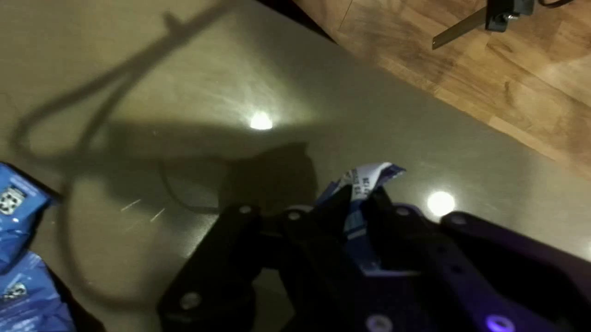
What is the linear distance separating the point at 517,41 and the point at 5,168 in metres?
1.49

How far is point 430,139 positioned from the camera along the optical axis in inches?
8.27

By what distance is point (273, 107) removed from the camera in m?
0.19

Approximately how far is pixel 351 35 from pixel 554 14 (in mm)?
781

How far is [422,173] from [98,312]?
203 mm

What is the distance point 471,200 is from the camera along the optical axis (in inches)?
8.59

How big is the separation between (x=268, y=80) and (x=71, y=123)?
105mm

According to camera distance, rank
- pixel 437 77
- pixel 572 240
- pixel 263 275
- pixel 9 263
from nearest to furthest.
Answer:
pixel 263 275, pixel 9 263, pixel 572 240, pixel 437 77

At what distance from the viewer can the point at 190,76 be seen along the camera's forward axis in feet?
0.60

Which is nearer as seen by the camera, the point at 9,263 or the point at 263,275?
the point at 263,275

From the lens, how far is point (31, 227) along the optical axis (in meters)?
0.18

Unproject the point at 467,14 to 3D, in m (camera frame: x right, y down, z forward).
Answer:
(0.598, -0.536, 1.192)

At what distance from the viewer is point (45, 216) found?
0.18 meters

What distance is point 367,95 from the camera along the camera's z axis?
201mm

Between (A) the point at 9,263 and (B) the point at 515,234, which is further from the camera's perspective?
(A) the point at 9,263

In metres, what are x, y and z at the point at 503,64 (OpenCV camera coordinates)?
(0.745, -0.373, 1.229)

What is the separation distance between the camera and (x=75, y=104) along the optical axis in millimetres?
174

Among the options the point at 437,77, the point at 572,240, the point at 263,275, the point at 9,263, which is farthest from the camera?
the point at 437,77

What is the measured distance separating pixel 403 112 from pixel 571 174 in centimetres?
12.9

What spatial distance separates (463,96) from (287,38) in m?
1.20

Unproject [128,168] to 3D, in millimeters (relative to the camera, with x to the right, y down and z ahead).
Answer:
(-90, 1, 182)

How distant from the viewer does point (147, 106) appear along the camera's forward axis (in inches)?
7.11

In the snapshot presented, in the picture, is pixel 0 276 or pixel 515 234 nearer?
pixel 515 234
